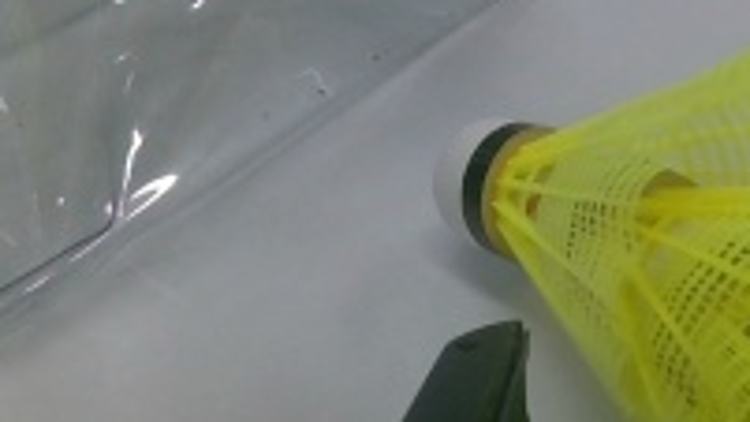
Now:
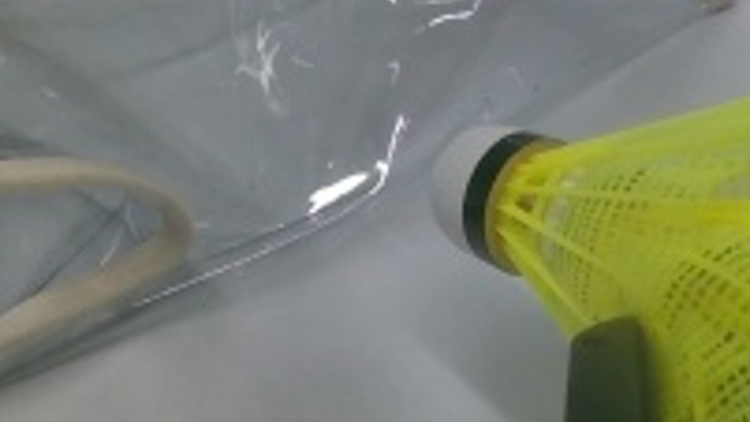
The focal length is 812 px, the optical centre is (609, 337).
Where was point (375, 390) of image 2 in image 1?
out of view
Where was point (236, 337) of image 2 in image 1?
out of view
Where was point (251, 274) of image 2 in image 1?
out of view
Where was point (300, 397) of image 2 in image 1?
out of view
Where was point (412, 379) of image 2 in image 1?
out of view
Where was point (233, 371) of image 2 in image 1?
out of view
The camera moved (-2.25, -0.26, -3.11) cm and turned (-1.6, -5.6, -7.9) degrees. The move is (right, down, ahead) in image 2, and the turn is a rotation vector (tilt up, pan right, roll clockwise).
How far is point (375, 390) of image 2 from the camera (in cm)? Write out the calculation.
Same point in image 1: out of view, so can't triangulate
Depth by eye ≈ 18.0 cm
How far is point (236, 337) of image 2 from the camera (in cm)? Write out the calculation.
Same point in image 1: out of view, so can't triangulate
Depth by eye ≈ 19.3 cm
